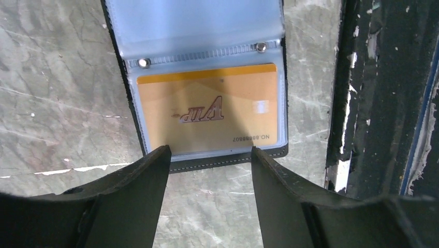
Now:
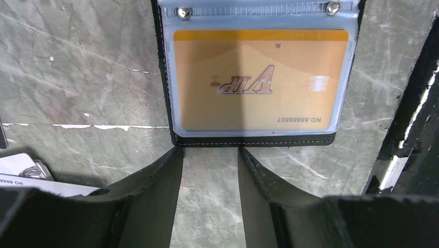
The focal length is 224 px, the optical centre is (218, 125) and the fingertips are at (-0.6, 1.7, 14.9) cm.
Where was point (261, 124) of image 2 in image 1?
[220, 145]
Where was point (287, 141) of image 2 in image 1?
[246, 158]
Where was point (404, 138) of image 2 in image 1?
[342, 144]
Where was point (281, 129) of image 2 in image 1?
[238, 148]
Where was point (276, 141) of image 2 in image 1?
[236, 159]
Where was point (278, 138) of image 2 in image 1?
[238, 155]
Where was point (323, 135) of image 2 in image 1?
[276, 148]
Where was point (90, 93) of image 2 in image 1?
[69, 140]
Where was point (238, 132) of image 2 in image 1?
[203, 153]
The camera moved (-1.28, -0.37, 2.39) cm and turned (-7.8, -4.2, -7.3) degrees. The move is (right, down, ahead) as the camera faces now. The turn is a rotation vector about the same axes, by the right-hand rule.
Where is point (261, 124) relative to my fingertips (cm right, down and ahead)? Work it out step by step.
Same point in image 1: (220, 145)
Lens distortion: small
Without the rotation = (220, 145) rotated by (7.8, 4.2, 7.3) degrees = (236, 116)
Parallax in x = 236 − 261 = -25 px
Pixels from centre = 236 − 218 = 18 px
Depth = (focal length × move right − pixels from centre × move ahead) / parallax = (224 × (-1.28) − 18 × 2.39) / (-25) = (-286.72 − 43.02) / (-25) = -329.74 / (-25) = 13.2 cm
Right of the camera = (x − centre x) × depth / focal length = (261 − 218) × 13.2 / 224 = 2.5 cm
Down from the camera = (y − centre y) × depth / focal length = (124 − 125) × 13.2 / 224 = -0.1 cm
Offset = (right, down, depth) − fingertips = (2.5, -0.1, 13.2) − (-0.6, 1.7, 14.9) = (3.1, -1.8, -1.7) cm
Between the fingers? no
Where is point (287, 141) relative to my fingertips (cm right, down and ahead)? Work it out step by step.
Same point in image 1: (246, 158)
Lens distortion: small
Without the rotation = (246, 158) rotated by (7.8, 4.2, 7.3) degrees = (260, 132)
Parallax in x = 260 − 287 = -27 px
Pixels from centre = 260 − 218 = 42 px
Depth = (focal length × move right − pixels from centre × move ahead) / parallax = (224 × (-1.28) − 42 × 2.39) / (-27) = (-286.72 − 100.38) / (-27) = -387.1 / (-27) = 14.3 cm
Right of the camera = (x − centre x) × depth / focal length = (287 − 218) × 14.3 / 224 = 4.4 cm
Down from the camera = (y − centre y) × depth / focal length = (141 − 125) × 14.3 / 224 = 1.0 cm
Offset = (right, down, depth) − fingertips = (4.4, 1.0, 14.3) − (-0.6, 1.7, 14.9) = (5.0, -0.7, -0.6) cm
Between the fingers? maybe
